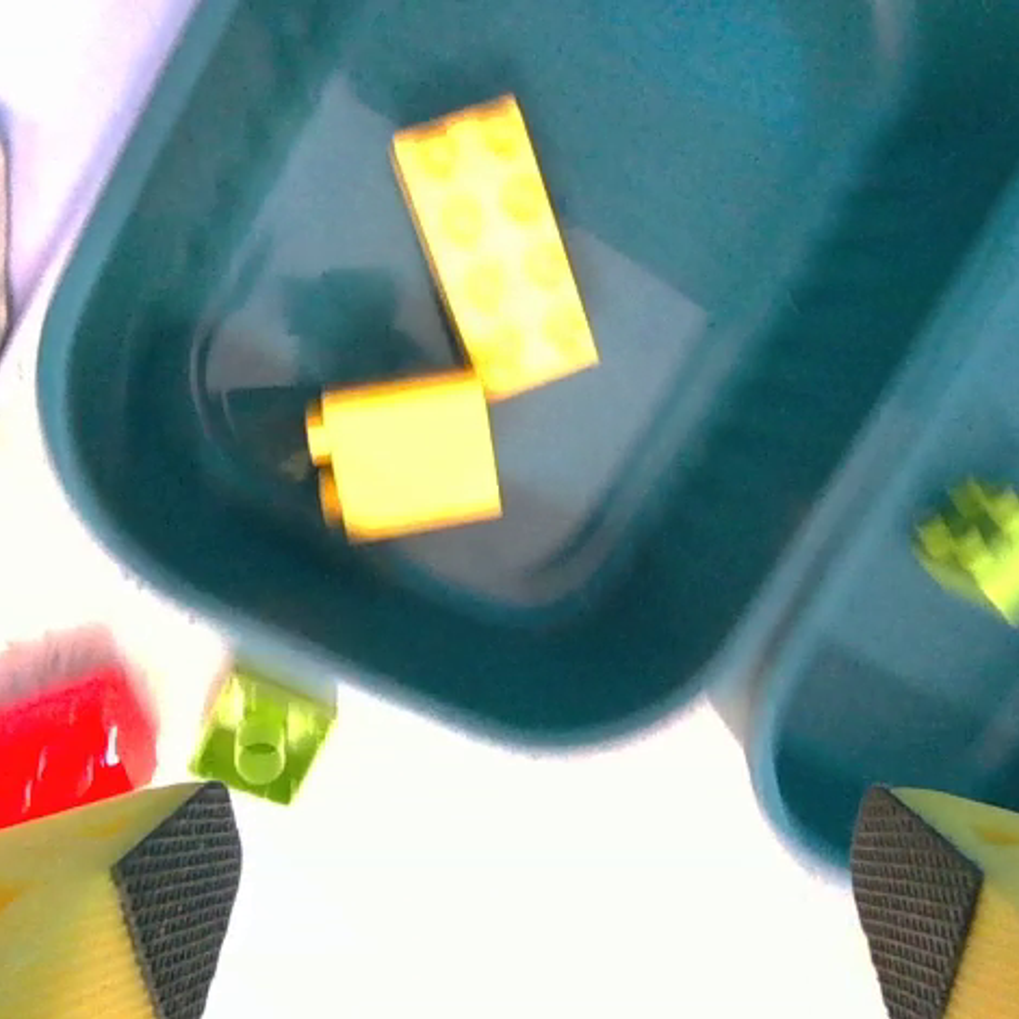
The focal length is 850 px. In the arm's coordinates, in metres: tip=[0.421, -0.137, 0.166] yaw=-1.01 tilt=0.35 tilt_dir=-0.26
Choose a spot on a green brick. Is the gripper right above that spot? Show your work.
Green brick: pixel (265, 731)
Spot straight below the gripper: (406, 520)
Offset right in the picture ≈ -0.041 m
Offset up in the picture ≈ -0.052 m
Picture right, in the arm's axes = (cos(yaw), sin(yaw)) = (cos(-1.01), sin(-1.01)) = (0.532, -0.847)
Picture up, in the arm's axes = (-sin(yaw), cos(yaw)) = (0.847, 0.532)
Move = offset right · picture right + offset up · picture up = -0.041 · (0.532, -0.847) + (-0.052) · (0.847, 0.532) = (-0.066, 0.007) m
Target = tip + move = (0.421, -0.137) + (-0.066, 0.007) = (0.355, -0.130) m
Length of the move = √((-0.066)² + 0.007²) = 0.066 m
Lined up (within 0.02 m)? 0.066 ≥ 0.02, so no
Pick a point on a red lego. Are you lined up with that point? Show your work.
Red lego: pixel (68, 746)
Spot straight below the gripper: (406, 520)
Offset right in the picture ≈ -0.089 m
Offset up in the picture ≈ -0.049 m
Picture right, in the arm's axes = (cos(yaw), sin(yaw)) = (cos(-1.01), sin(-1.01)) = (0.532, -0.847)
Picture up, in the arm's axes = (-sin(yaw), cos(yaw)) = (0.847, 0.532)
Move = offset right · picture right + offset up · picture up = -0.089 · (0.532, -0.847) + (-0.049) · (0.847, 0.532) = (-0.089, 0.049) m
Target = tip + move = (0.421, -0.137) + (-0.089, 0.049) = (0.332, -0.088) m
Length of the move = √((-0.089)² + 0.049²) = 0.102 m
Lined up (within 0.02 m)? 0.102 ≥ 0.02, so no
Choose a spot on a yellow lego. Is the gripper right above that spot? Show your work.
Yellow lego: pixel (469, 168)
Spot straight below the gripper: (406, 520)
Offset right in the picture ≈ 0.016 m
Offset up in the picture ≈ 0.090 m
Picture right, in the arm's axes = (cos(yaw), sin(yaw)) = (cos(-1.01), sin(-1.01)) = (0.532, -0.847)
Picture up, in the arm's axes = (-sin(yaw), cos(yaw)) = (0.847, 0.532)
Move = offset right · picture right + offset up · picture up = 0.016 · (0.532, -0.847) + 0.090 · (0.847, 0.532) = (0.085, 0.034) m
Target = tip + move = (0.421, -0.137) + (0.085, 0.034) = (0.506, -0.103) m
Length of the move = √(0.085² + 0.034²) = 0.092 m
Lined up (within 0.02 m)? 0.092 ≥ 0.02, so no
